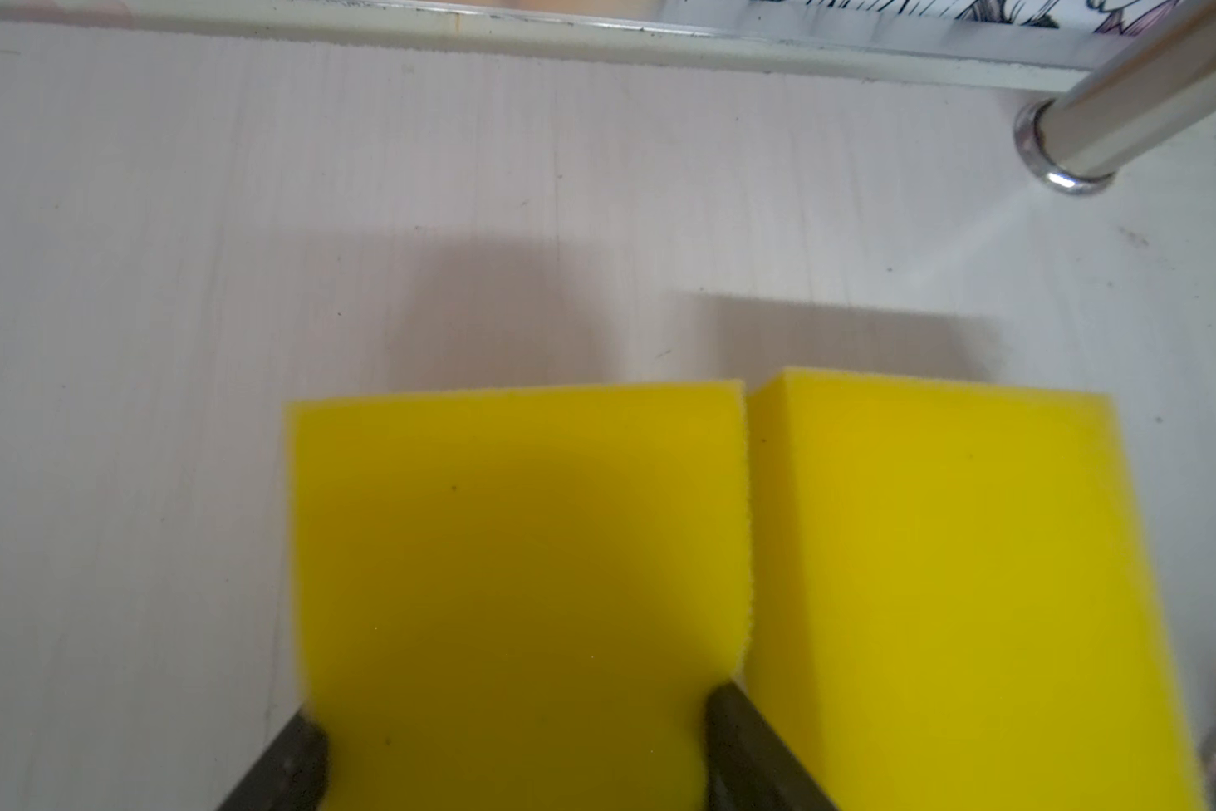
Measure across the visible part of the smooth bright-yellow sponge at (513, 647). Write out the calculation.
Real size ≈ 6.1 cm
Edges: (301, 655), (745, 640)
Apparent size = √((745 − 301)² + (655 − 640)²) = 444 px
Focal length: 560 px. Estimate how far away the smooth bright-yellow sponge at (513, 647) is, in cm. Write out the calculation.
Distance = focal length × real size ÷ apparent size = 560 × 6.1 ÷ 444 = 7.7 cm
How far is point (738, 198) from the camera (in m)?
0.154
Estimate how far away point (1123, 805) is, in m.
0.097
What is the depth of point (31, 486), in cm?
12.0
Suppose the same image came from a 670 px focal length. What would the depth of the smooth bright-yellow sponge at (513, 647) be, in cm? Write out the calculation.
Distance = focal length × real size ÷ apparent size = 670 × 6.1 ÷ 444 = 9.2 cm
